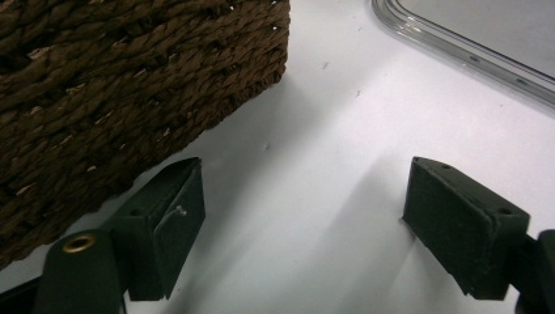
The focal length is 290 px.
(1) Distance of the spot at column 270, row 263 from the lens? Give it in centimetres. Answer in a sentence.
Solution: From where the picture was taken, the spot at column 270, row 263 is about 9.4 centimetres away.
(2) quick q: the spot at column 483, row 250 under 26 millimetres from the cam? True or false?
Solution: false
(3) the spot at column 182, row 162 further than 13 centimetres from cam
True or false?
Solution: false
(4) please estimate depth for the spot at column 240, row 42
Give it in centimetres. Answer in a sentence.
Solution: The spot at column 240, row 42 sits 9.9 centimetres from the camera.
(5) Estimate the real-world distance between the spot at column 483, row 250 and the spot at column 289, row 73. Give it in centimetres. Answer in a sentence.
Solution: Going straight from the spot at column 483, row 250 to the spot at column 289, row 73 covers 10.4 centimetres.
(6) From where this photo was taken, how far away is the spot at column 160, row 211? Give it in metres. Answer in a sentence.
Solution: The distance between the lens and the spot at column 160, row 211 is 0.065 metres.
